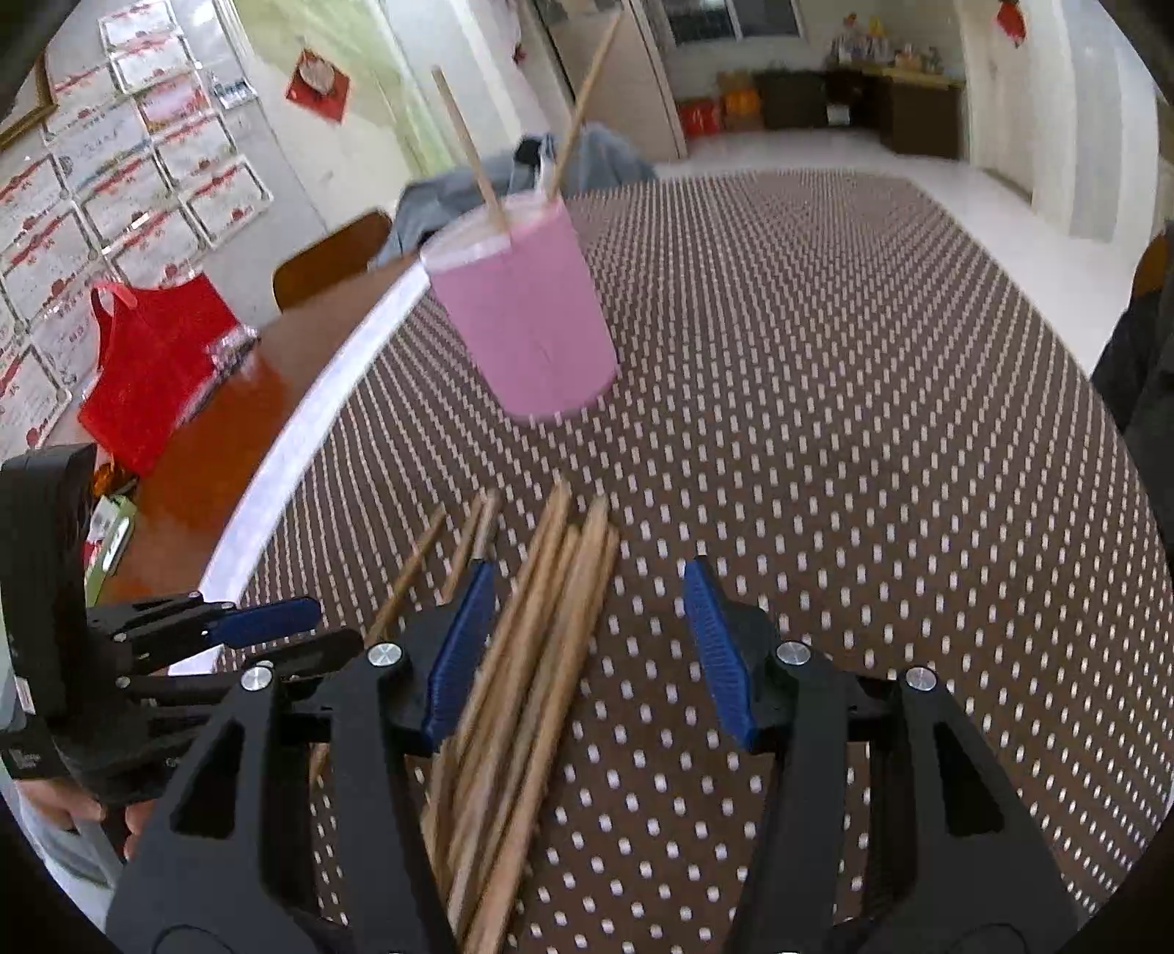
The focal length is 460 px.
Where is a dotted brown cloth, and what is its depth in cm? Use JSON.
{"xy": [837, 405], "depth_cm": 21.3}
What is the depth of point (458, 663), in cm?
8.5
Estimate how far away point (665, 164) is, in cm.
287.4
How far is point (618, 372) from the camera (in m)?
0.28
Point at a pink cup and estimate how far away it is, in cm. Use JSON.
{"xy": [519, 299], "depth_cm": 20.9}
